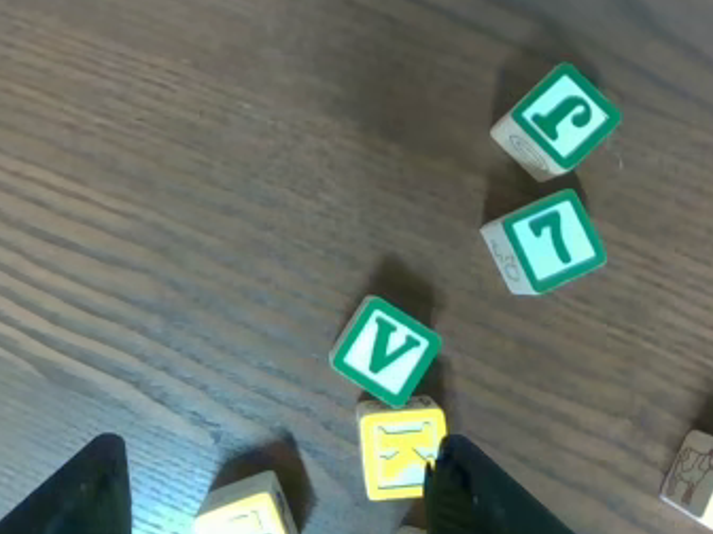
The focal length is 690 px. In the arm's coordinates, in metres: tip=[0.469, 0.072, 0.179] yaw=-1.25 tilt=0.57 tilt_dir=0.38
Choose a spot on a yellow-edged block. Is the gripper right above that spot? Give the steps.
Yellow-edged block: at (402, 431)
Spot straight below the gripper: (287, 367)
Offset right in the image ≈ 0.041 m
Offset up in the image ≈ -0.020 m
Image right, in the arm's axes = (cos(yaw), sin(yaw)) = (cos(-1.25), sin(-1.25)) = (0.315, -0.949)
Image up, in the arm's axes = (-sin(yaw), cos(yaw)) = (0.949, 0.315)
Move = offset right × image right + offset up × image up = 0.041 × (0.315, -0.949) + (-0.020) × (0.949, 0.315) = (-0.006, -0.045) m
Target = tip + move = (0.469, 0.072) + (-0.006, -0.045) = (0.463, 0.027) m
Length of the move = √((-0.006)² + (-0.045)²) = 0.045 m
Lined up (within 0.02 m)? 0.045 ≥ 0.02, so no
